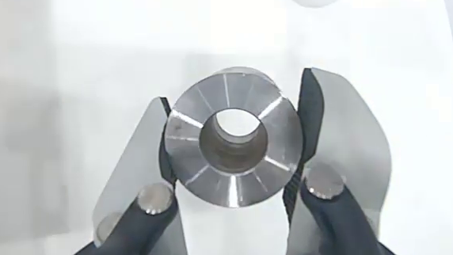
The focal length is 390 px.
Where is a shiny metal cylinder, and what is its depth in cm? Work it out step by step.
Position in the image: (227, 169)
Edges: (206, 77), (261, 200)
Size in the image = √((261 − 206)² + (200 − 77)²) = 135 px
Physical size ≈ 3.8 cm
Distance from the camera = focal length × physical size ÷ size in the image = 390 × 3.8 ÷ 135 = 11.0 cm
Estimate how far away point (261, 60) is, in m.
0.233
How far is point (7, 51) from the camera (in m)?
0.261
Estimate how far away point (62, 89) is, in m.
0.253
